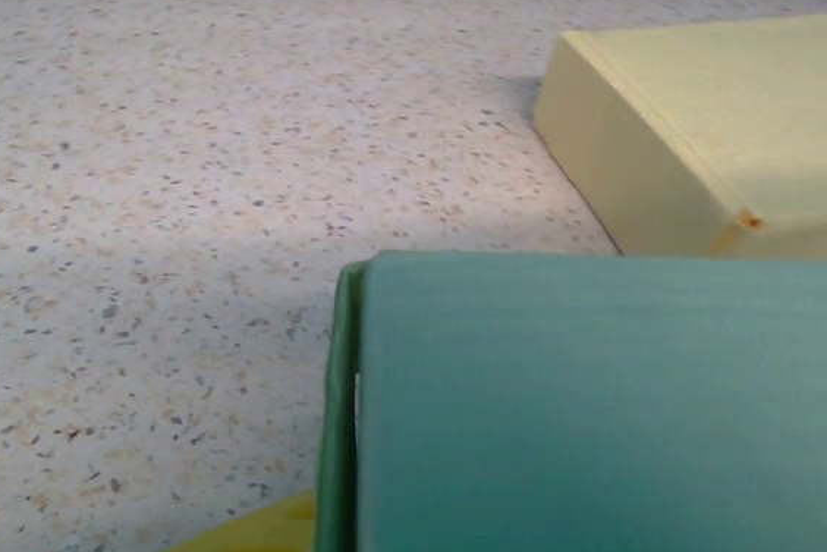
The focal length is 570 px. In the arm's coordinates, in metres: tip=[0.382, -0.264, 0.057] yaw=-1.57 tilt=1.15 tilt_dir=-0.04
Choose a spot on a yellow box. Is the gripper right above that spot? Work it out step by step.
Yellow box: at (688, 131)
Going straight down, the gripper lands at: (365, 517)
Gap right in the image ≈ 0.098 m
Gap up in the image ≈ 0.119 m
Image right, in the arm's axes = (cos(yaw), sin(yaw)) = (cos(-1.57), sin(-1.57)) = (0.001, -1.000)
Image up, in the arm's axes = (-sin(yaw), cos(yaw)) = (1.000, 0.001)
Move = gap right × image right + gap up × image up = 0.098 × (0.001, -1.000) + 0.119 × (1.000, 0.001) = (0.119, -0.098) m
Target = tip + move = (0.382, -0.264) + (0.119, -0.098) = (0.501, -0.362) m
Length of the move = √(0.119² + (-0.098)²) = 0.154 m
Lined up (within 0.02 m)? 0.154 ≥ 0.02, so no
